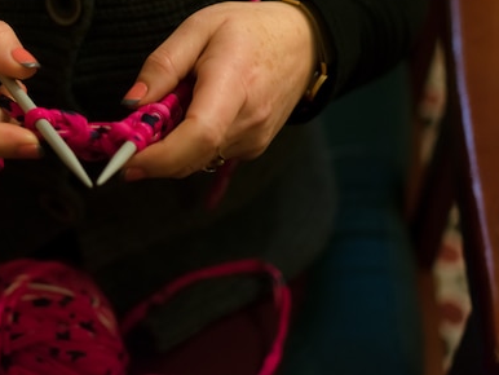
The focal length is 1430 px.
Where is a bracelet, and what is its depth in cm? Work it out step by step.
Position in the image: (319, 48)
Edges: (303, 3), (313, 100)
Size in pixels = √((313 − 303)² + (100 − 3)²) = 98 px
Physical size ≈ 6.7 cm
Distance from the camera = focal length × physical size / size in pixels = 1430 × 6.7 / 98 = 97.8 cm
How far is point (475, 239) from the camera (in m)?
1.070
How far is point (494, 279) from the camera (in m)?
1.030
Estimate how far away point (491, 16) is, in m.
1.222
